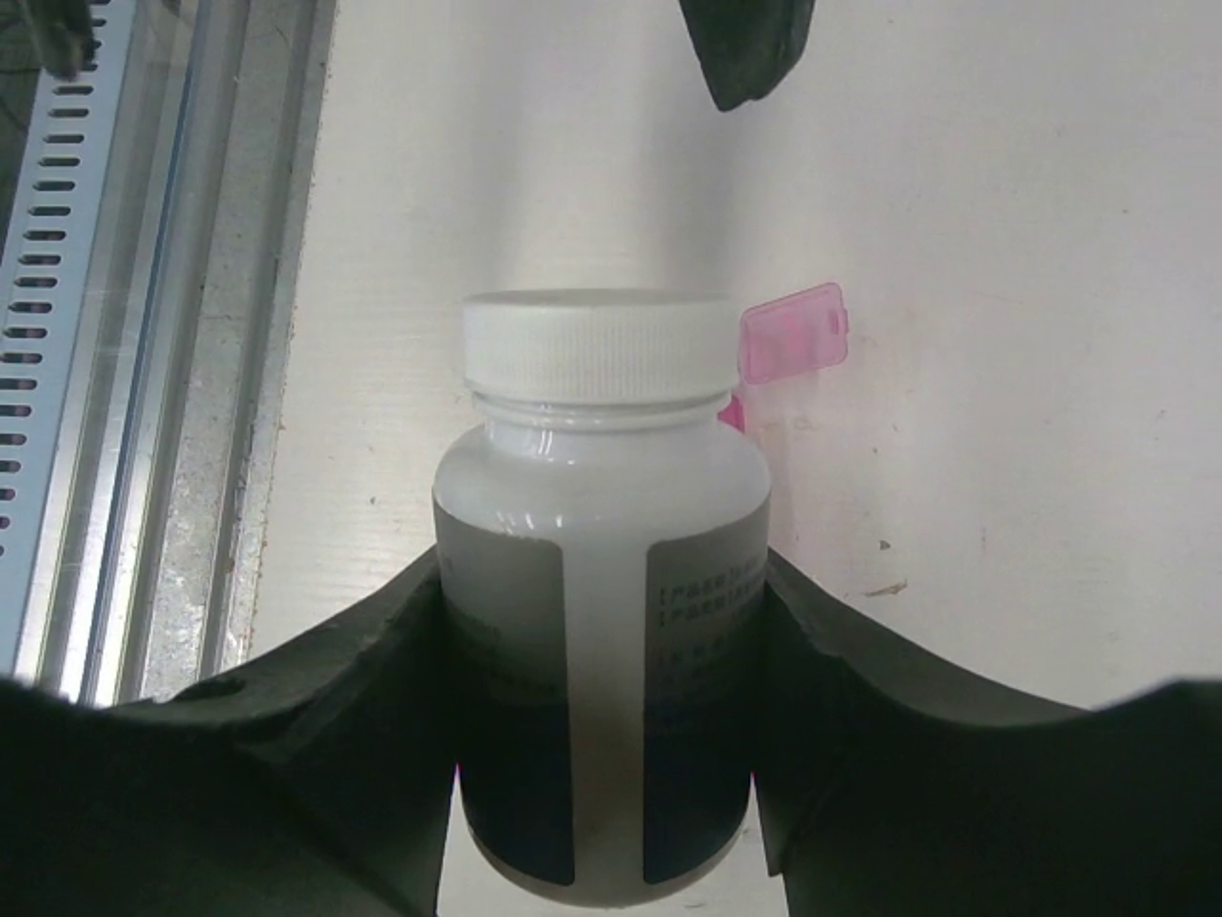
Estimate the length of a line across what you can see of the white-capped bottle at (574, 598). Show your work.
True size ≈ 4.6 cm
Opposite edges: (445, 598), (764, 598)
Size in pixels = 764 - 445 = 319 px
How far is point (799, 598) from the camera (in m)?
0.108
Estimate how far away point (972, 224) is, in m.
0.291
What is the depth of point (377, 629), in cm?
9.5
